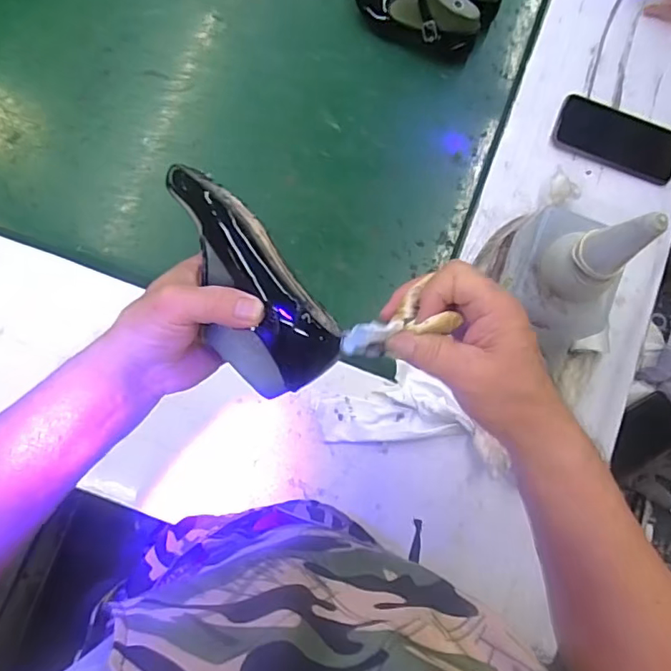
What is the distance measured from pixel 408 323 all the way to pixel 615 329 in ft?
1.387

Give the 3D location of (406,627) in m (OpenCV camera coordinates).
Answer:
(0.037, 0.152, 0.274)

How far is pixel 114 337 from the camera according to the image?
360mm

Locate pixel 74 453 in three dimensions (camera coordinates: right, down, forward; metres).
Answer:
(-0.171, 0.077, 0.347)

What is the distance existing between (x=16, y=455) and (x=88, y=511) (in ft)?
3.418

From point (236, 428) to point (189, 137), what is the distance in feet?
1.390

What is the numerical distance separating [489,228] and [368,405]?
0.275 metres

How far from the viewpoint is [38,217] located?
0.726 meters

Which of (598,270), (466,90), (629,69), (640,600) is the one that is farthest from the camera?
(466,90)

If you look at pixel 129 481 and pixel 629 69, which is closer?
pixel 129 481

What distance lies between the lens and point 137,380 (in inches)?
14.26

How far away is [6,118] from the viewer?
735mm

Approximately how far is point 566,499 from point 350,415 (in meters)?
0.329

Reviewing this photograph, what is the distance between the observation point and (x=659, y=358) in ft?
2.489

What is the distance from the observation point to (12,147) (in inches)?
28.96

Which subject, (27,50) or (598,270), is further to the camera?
(27,50)

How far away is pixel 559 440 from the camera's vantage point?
32.6cm

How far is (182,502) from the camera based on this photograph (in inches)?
24.49

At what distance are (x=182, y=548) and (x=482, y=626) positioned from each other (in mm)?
310

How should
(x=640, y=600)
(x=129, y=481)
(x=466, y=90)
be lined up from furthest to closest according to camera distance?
(x=466, y=90) → (x=129, y=481) → (x=640, y=600)

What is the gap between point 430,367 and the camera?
338 millimetres

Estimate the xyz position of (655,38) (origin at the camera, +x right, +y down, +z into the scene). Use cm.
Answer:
(44.1, -40.8, 73.2)

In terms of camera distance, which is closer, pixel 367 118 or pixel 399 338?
pixel 399 338
